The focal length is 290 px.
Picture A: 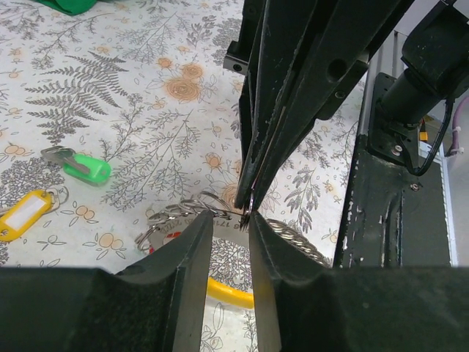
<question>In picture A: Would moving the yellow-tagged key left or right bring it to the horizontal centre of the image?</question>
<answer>right</answer>
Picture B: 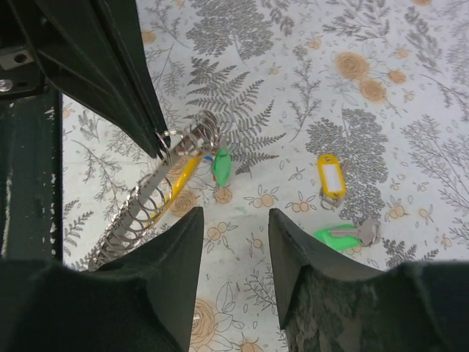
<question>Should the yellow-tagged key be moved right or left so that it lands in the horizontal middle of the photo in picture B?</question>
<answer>left</answer>
